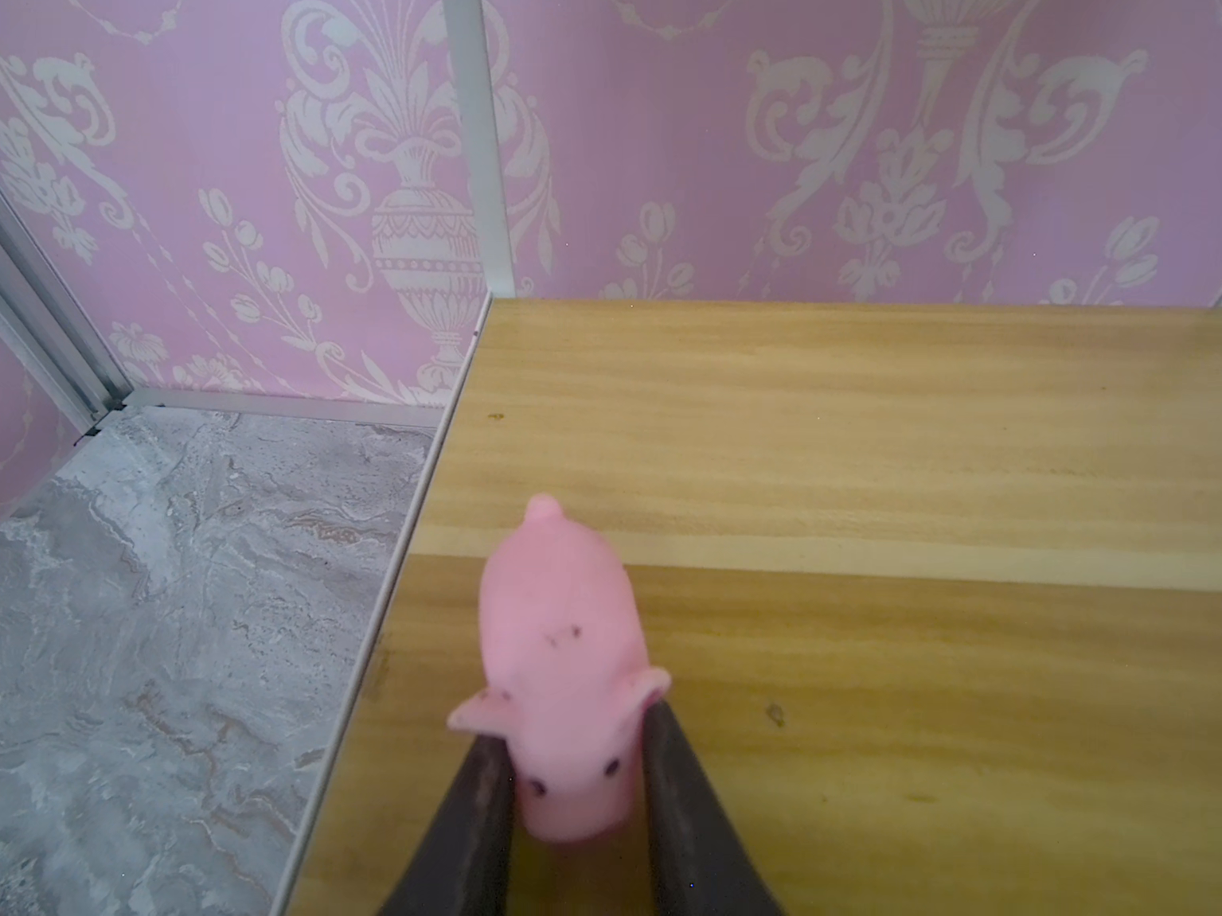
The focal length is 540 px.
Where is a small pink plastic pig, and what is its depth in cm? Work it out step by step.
Pixel: (573, 682)
Endpoints: (481, 652), (662, 695)
Size in the image = sqrt((662 - 481)^2 + (695 - 652)^2) = 186 px
Actual size: about 3.0 cm
Depth = focal length * actual size / size in the image = 540 * 3.0 / 186 = 8.7 cm
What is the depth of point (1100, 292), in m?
0.32
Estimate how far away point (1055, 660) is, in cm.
11.0
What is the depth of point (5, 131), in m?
0.35
